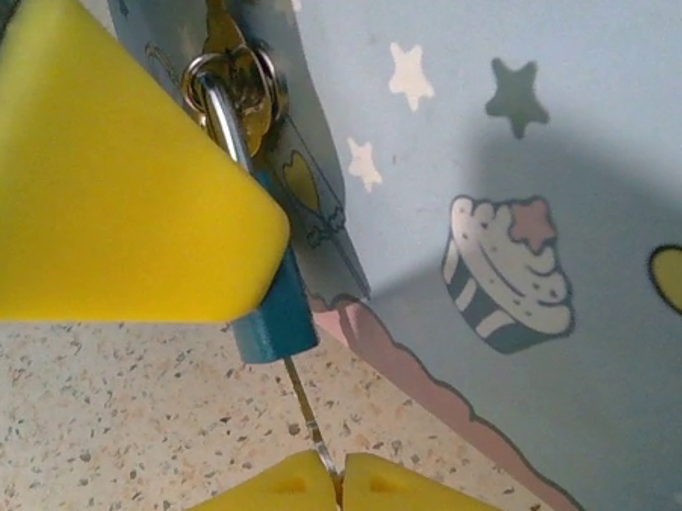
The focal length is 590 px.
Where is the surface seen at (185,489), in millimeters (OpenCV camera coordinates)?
(-44, 66, 165)

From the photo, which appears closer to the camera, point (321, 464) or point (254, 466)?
point (321, 464)

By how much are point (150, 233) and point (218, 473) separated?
0.396 ft

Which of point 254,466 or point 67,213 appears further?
point 254,466

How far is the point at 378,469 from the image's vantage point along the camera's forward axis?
3.28 inches

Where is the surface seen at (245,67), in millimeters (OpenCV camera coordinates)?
(-13, -25, 80)

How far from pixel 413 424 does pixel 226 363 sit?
0.213ft

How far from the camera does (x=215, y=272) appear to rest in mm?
69

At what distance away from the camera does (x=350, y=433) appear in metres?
0.159

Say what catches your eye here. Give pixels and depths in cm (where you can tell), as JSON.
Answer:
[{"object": "pastel cartoon tin", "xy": [573, 124]}, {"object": "thin metal key", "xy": [306, 407]}, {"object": "small blue silver-shackled padlock", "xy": [274, 313], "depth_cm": 7.6}]

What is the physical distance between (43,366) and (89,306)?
0.178 metres

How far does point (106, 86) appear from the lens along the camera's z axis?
0.057m

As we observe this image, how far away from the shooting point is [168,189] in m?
0.063

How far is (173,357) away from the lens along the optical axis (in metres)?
0.196

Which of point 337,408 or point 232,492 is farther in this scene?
point 337,408

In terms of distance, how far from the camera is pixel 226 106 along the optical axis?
0.262 ft

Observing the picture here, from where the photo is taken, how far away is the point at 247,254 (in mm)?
71

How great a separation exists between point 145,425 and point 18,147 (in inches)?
5.80
